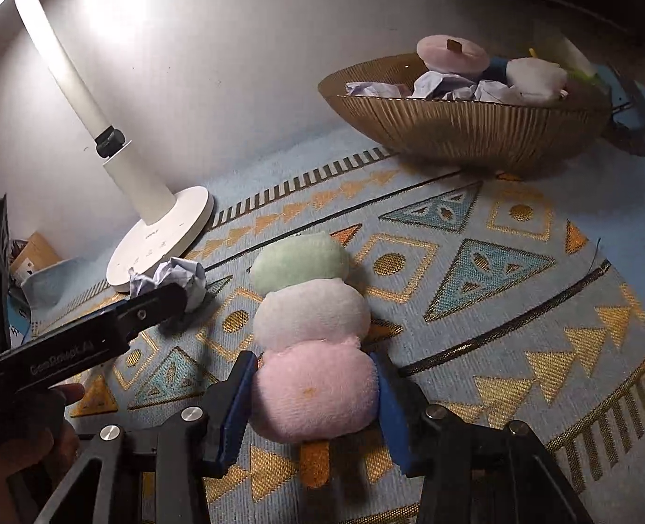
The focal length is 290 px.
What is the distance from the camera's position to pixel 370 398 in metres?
0.093

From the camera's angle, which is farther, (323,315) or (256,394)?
(323,315)

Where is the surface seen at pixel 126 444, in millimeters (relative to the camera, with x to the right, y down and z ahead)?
(-56, 51, 55)

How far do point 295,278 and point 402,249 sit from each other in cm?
6.7

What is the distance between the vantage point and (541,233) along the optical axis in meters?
0.139

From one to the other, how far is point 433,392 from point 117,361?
0.232m

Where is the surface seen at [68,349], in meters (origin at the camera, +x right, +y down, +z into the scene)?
(-0.107, 0.035, 0.082)

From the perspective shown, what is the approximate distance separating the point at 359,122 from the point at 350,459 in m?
0.197

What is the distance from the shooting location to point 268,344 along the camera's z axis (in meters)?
0.117

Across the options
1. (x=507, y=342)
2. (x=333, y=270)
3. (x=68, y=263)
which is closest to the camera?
(x=507, y=342)

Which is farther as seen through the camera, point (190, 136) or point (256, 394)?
point (190, 136)

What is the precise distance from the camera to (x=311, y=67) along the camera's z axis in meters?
0.288

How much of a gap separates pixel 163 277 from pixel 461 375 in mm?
172

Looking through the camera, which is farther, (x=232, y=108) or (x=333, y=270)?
(x=232, y=108)

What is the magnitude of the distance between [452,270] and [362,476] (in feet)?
0.364

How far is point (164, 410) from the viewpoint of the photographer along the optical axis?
0.138 m

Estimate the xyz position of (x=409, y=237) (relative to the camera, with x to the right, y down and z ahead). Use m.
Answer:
(0.054, -0.016, 0.173)

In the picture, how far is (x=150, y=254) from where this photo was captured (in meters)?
0.248

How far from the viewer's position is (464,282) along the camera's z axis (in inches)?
5.41

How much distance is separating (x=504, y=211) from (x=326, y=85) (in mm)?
187

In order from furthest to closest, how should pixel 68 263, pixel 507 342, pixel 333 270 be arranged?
1. pixel 68 263
2. pixel 333 270
3. pixel 507 342

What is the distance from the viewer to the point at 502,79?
155mm

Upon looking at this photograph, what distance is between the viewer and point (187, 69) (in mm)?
259
